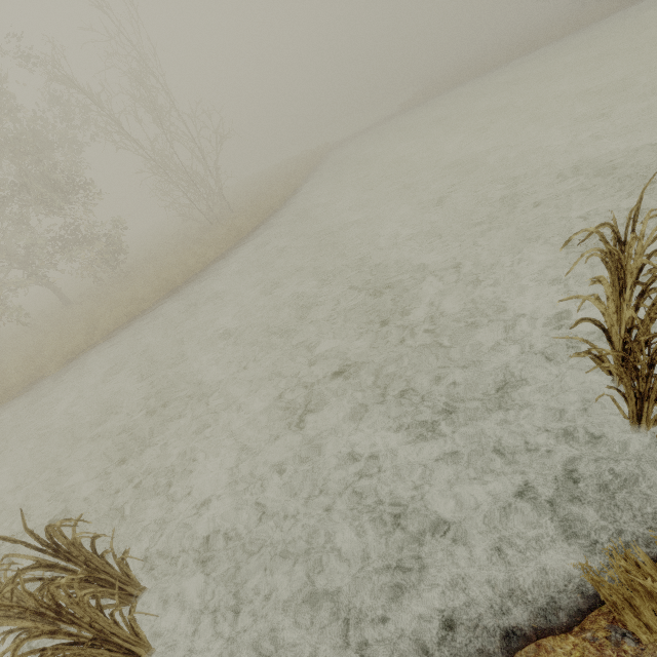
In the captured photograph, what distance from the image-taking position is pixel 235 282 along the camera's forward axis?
1130 cm

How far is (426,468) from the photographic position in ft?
11.5

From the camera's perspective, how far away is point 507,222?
6.91m

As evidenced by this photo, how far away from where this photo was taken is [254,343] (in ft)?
24.1

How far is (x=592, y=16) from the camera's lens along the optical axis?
80.7 feet

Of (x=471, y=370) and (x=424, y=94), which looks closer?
(x=471, y=370)

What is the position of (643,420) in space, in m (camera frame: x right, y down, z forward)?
(2.68, 0.78, 2.79)

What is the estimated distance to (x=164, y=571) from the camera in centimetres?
387

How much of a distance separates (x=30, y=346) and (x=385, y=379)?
60.0ft

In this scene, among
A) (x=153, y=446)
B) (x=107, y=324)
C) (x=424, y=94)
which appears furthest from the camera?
(x=424, y=94)

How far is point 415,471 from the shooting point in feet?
11.6

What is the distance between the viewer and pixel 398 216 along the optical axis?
9.94 m

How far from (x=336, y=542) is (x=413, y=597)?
2.84 ft

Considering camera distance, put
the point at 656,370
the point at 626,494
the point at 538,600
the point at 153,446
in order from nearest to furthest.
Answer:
the point at 538,600 < the point at 626,494 < the point at 656,370 < the point at 153,446

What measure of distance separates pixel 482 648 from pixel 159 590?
3.39 m

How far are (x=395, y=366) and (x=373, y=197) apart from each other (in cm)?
964

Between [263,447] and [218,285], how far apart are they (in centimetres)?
834

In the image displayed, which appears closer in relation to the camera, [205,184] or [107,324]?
[107,324]

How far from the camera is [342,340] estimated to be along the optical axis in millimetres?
6027

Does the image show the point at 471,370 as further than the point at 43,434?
No

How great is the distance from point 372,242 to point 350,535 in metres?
7.41

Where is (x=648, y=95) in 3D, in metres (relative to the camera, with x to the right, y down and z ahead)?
(9.03, -6.56, 9.27)

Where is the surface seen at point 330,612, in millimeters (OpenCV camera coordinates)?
(13, 2479, 2869)
